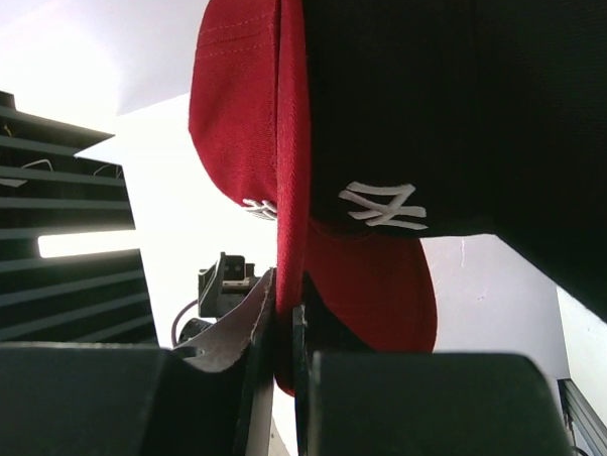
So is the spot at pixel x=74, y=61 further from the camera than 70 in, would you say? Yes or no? No
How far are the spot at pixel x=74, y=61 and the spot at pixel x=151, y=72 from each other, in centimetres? 14.3 cm
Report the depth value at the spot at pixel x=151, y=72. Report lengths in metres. 0.829 m
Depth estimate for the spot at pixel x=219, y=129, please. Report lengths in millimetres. 170 mm
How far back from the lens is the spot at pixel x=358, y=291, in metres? 0.186 m
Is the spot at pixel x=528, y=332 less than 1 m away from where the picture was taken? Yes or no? Yes
